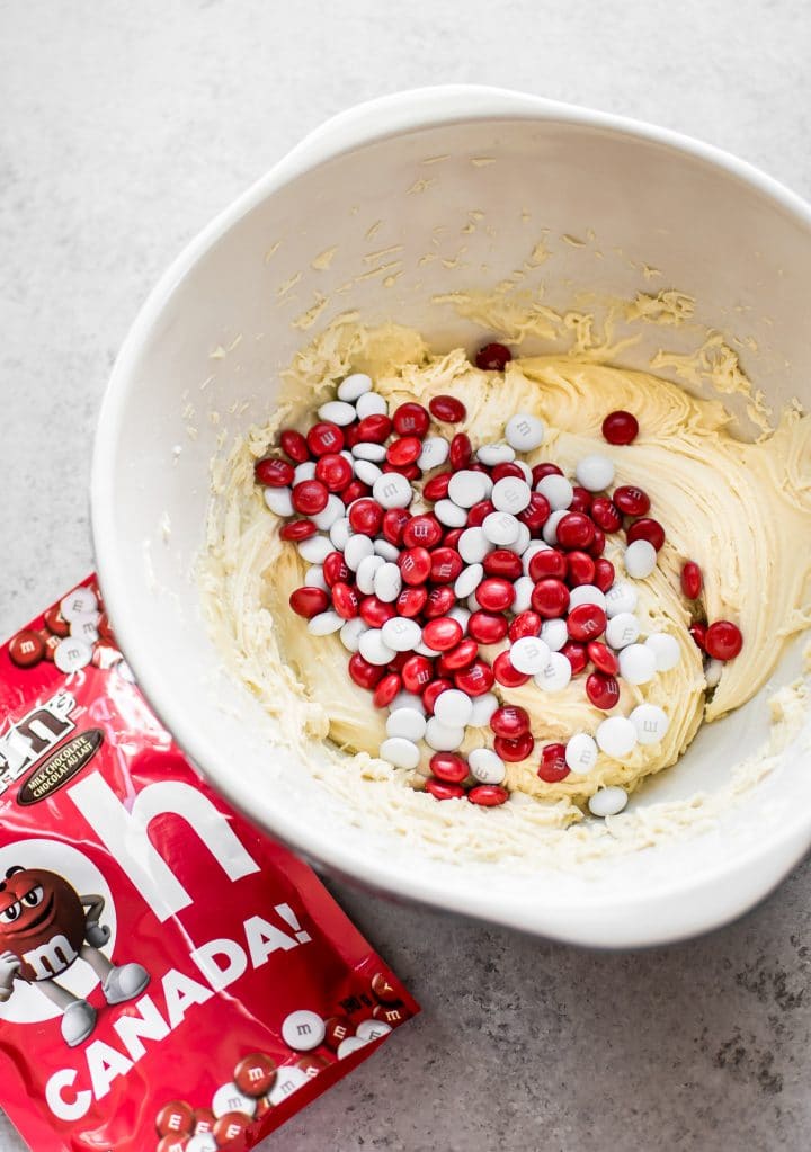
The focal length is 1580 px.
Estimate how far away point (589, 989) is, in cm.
55.7
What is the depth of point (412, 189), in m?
0.504
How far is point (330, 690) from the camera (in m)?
0.540
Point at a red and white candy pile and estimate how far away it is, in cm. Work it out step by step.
Pixel: (473, 583)
Edges: (311, 428), (653, 742)
Span in the image = sqrt((653 - 311)^2 + (742 - 428)^2) = 464 px
True span: about 16.0 cm
Distance = focal length * true span / span in the image = 1580 * 16.0 / 464 = 54.5 cm
